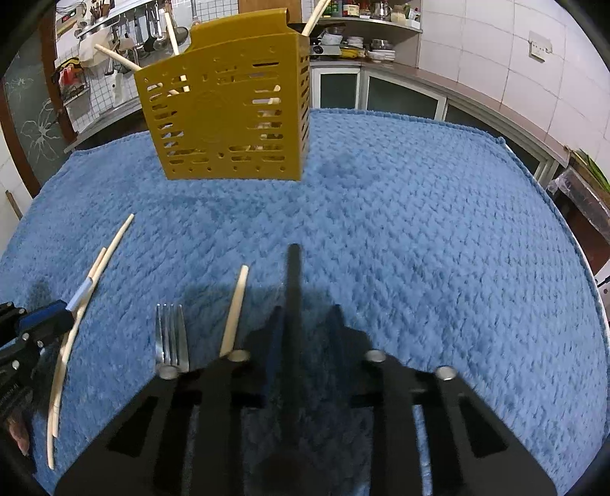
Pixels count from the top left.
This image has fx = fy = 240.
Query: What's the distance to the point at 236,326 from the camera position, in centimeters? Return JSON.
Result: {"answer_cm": 12.1}
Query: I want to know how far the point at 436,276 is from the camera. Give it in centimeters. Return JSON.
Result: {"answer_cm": 14.1}
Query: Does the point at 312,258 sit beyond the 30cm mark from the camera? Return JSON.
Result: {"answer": false}
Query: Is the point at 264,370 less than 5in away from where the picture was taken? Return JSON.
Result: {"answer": true}
